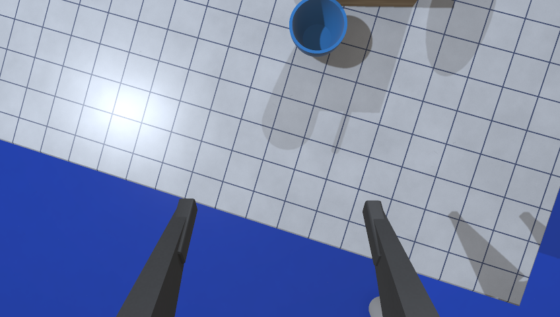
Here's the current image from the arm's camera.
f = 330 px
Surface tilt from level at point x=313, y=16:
71°
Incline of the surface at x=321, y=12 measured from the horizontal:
75°
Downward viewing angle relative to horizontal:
85°
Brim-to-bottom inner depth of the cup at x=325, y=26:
4 centimetres
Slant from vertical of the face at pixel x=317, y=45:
90°
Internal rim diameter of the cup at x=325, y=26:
5 centimetres
